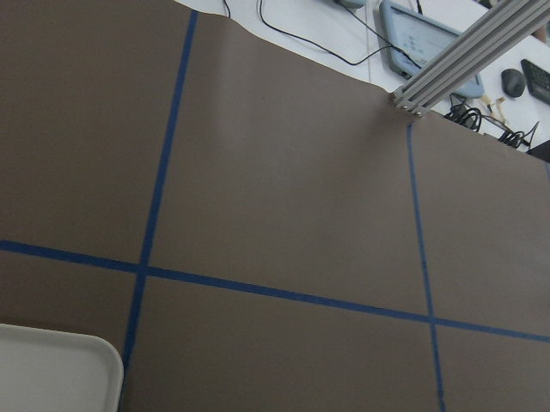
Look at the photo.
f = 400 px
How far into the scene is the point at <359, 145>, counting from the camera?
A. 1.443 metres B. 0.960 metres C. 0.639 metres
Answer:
C
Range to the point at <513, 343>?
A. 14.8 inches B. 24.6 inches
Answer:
B
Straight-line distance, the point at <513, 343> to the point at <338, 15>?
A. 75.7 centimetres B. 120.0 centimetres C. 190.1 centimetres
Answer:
A
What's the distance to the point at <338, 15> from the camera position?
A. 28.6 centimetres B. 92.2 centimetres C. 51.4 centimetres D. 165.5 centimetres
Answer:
B
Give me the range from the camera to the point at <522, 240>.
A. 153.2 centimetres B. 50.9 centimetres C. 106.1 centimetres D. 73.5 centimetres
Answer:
D
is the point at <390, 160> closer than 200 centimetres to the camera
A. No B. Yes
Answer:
B
